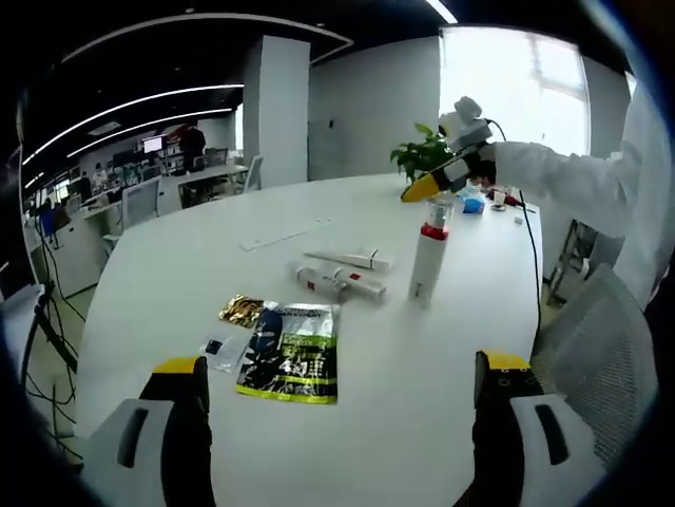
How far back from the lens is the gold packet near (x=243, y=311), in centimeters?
Around 31.7 centimeters.
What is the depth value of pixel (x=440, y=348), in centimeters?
It's 26.3 centimeters away.
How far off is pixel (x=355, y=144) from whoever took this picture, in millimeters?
Maybe 3133 millimeters.
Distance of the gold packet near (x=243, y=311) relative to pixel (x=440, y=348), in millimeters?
The distance is about 295 millimeters.
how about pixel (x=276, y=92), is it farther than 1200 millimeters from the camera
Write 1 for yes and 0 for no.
1
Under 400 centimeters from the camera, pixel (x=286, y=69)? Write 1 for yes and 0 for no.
1
